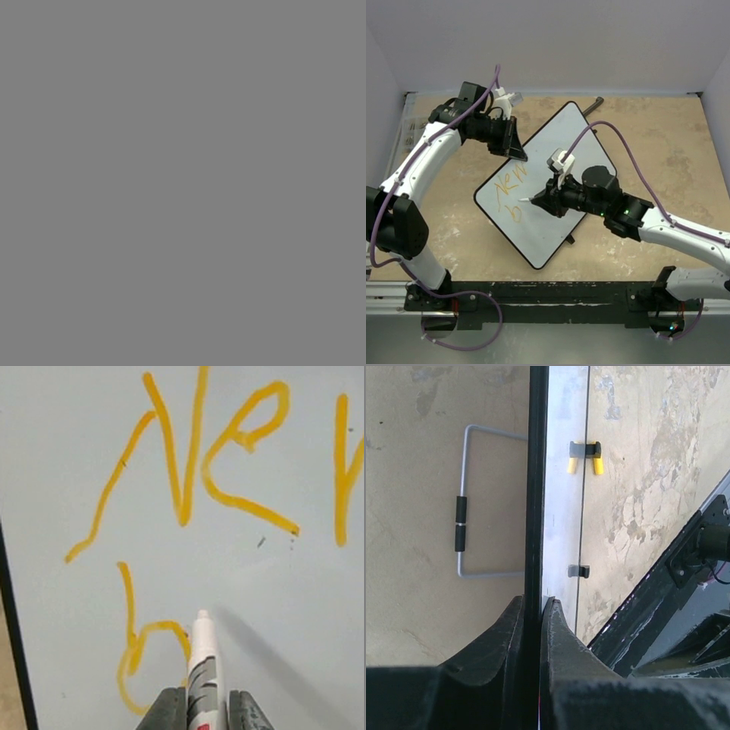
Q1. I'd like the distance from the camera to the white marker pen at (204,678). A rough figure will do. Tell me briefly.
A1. Approximately 0.14m.

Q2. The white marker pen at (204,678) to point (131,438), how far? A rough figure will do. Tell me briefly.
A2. Straight line: 0.08m.

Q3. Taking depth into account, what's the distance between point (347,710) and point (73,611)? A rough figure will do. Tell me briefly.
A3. Looks like 0.10m.

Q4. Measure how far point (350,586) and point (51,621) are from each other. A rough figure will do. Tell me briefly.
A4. Close to 0.11m.

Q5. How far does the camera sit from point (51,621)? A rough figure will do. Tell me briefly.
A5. Roughly 0.22m.

